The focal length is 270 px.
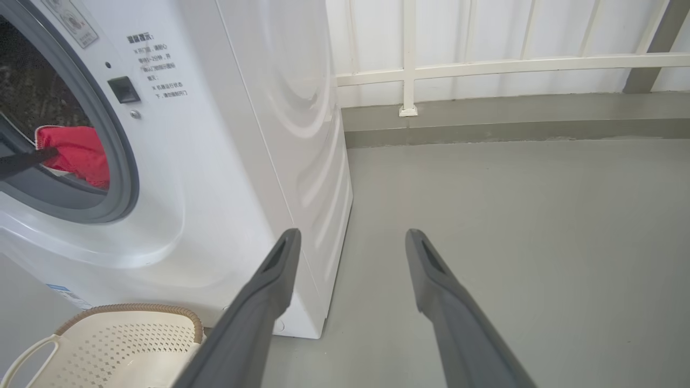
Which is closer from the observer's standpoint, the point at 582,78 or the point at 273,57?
the point at 273,57

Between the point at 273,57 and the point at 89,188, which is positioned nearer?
the point at 273,57

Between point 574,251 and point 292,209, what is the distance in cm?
58.8

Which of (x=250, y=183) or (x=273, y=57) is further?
(x=273, y=57)

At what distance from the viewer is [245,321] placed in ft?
0.207

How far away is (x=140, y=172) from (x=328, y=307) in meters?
0.382

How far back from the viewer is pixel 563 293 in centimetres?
47.4

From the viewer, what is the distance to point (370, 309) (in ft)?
1.672

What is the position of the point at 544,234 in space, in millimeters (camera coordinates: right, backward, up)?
(451, -585, -94)

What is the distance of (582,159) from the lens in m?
0.770

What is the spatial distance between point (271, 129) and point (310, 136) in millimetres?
124

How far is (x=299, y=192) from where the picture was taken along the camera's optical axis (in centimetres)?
37.1

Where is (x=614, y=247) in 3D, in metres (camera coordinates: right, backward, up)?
(0.564, -0.528, -0.114)

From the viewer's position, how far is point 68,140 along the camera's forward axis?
1.013ft

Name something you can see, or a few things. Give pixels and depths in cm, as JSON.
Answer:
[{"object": "basket", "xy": [130, 309], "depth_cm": 43.6}]

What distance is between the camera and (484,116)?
3.121 ft

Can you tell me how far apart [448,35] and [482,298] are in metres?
0.859

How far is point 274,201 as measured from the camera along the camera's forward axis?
29.8 centimetres
